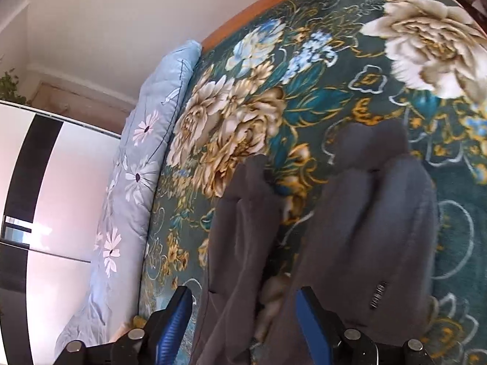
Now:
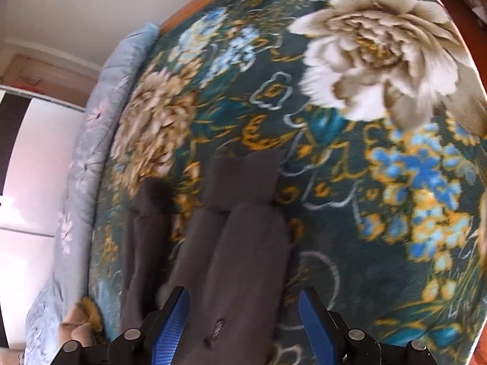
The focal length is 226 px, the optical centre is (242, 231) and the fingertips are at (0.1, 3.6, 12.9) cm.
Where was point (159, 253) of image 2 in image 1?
[275, 236]
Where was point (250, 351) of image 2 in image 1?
[416, 309]
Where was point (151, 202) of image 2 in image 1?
[263, 181]
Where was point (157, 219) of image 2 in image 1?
[273, 199]
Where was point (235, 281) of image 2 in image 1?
[400, 234]
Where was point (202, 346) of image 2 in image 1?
[354, 321]
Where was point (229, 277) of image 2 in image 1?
[393, 231]
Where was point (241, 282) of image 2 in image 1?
[407, 233]
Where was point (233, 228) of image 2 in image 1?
[395, 178]
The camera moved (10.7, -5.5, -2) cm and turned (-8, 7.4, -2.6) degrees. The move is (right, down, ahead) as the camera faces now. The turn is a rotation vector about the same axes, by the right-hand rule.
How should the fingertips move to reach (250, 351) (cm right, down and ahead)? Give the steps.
Same point in image 1: (416, 309)
Lens distortion: too large to triangulate
Depth by eye ~ 17.2 cm
Right of the camera ~ 0.7 cm
Down from the camera ~ 10.2 cm
From the fingertips = (right, down, depth) - fingertips = (0.7, 10.2, 17.2) - (0.1, 3.6, 12.9) = (0.6, 6.6, 4.3) cm
Would the fingertips close on that exact spot? no
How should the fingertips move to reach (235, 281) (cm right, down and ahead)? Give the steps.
Same point in image 1: (400, 234)
Lens distortion: too large to triangulate
Depth by eye ~ 17.9 cm
Right of the camera = (x - centre x) * depth / focal length = (235 - 242) * 17.9 / 226 = -0.6 cm
Down from the camera = (y - centre y) * depth / focal length = (281 - 231) * 17.9 / 226 = 4.0 cm
From the fingertips = (right, down, depth) - fingertips = (-0.6, 4.0, 17.9) - (0.1, 3.6, 12.9) = (-0.7, 0.4, 5.0) cm
Would the fingertips close on that exact spot? no
